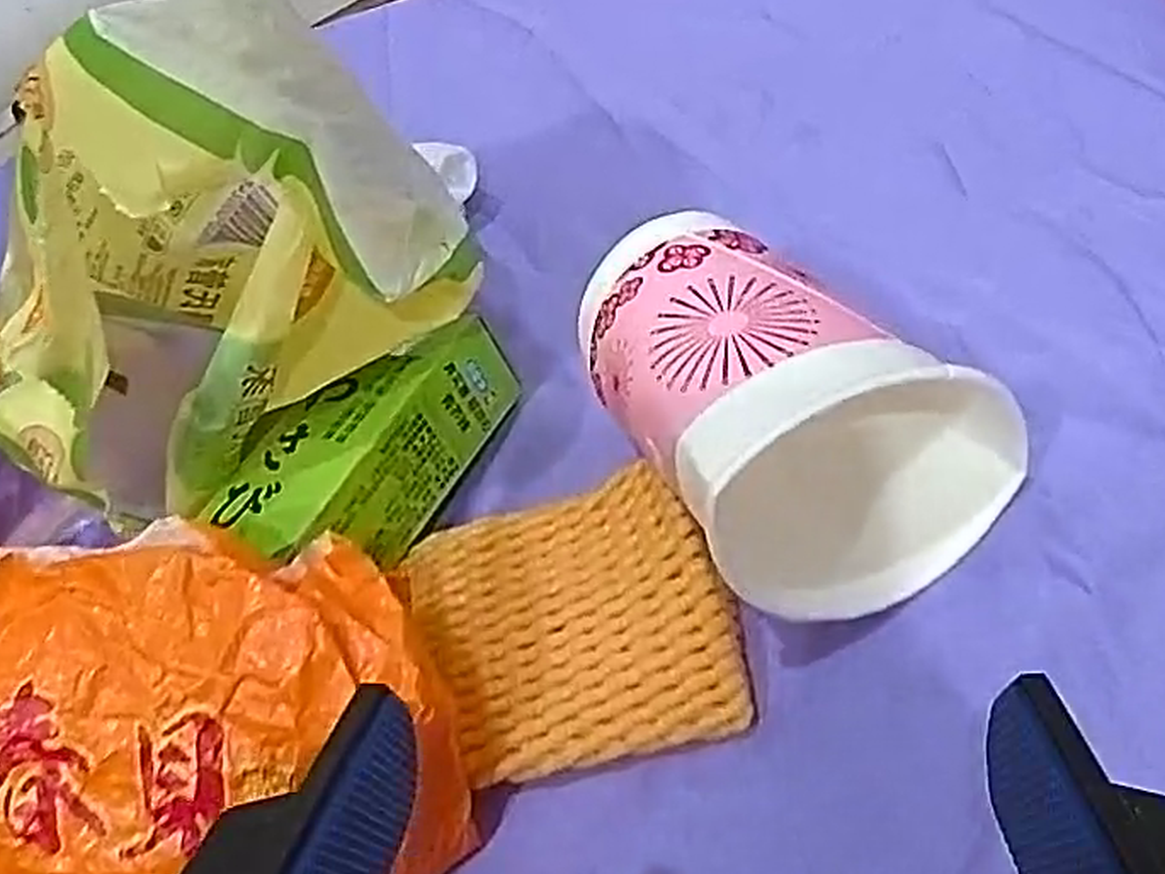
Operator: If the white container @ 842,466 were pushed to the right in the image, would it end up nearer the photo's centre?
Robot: no
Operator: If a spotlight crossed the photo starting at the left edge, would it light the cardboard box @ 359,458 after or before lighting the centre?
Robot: before
